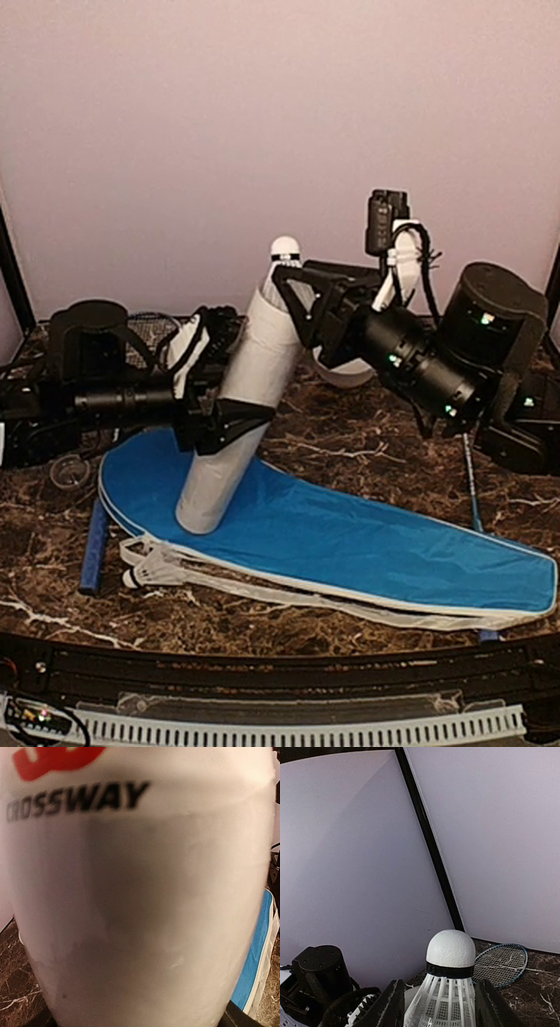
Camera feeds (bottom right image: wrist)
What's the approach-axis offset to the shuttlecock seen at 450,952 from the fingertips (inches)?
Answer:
The fingertips would draw even with the shuttlecock seen at 450,952 after a forward move of 0.4 in.
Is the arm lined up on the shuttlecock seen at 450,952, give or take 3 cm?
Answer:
yes
